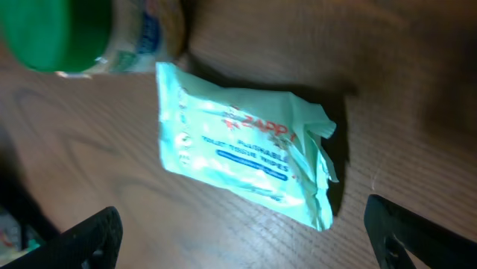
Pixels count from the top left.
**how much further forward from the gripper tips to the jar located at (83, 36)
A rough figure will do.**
~5 centimeters

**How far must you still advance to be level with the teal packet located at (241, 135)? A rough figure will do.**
~6 centimeters

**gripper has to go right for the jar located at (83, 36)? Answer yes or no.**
no

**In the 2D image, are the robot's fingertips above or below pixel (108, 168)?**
below

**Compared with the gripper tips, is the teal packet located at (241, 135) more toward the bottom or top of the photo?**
top

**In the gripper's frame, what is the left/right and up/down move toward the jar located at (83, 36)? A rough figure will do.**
left: 7 centimeters, then up: 7 centimeters

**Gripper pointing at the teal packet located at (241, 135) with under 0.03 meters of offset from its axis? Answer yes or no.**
yes

